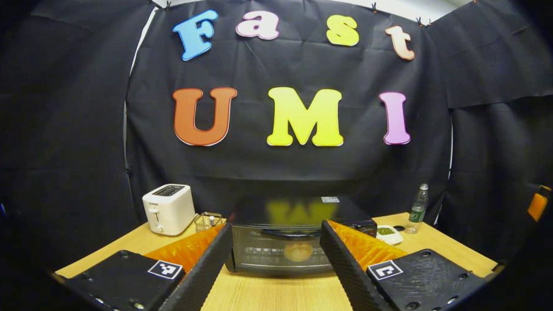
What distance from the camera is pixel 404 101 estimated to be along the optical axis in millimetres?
725

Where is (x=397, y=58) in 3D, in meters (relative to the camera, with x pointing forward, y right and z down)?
(0.717, 0.610, -0.538)

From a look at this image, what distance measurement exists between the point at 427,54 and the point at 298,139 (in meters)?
0.915

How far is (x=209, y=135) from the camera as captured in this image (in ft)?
2.475

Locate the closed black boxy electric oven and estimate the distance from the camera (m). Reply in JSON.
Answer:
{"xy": [295, 233], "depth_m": 0.323}

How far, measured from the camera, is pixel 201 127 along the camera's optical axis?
75.6cm

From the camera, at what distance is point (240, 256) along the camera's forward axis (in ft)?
1.184

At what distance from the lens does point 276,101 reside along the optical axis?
0.751 m

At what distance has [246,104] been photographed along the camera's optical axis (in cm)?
74.7

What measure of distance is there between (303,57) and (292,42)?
99mm

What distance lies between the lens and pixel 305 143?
766 mm

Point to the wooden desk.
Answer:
[271,305]

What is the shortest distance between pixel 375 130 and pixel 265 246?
2.238 ft

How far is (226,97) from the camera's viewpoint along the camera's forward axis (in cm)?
74.2

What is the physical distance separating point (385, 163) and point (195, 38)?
1119mm

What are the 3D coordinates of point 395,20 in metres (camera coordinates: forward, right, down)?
(0.673, 0.679, -0.849)
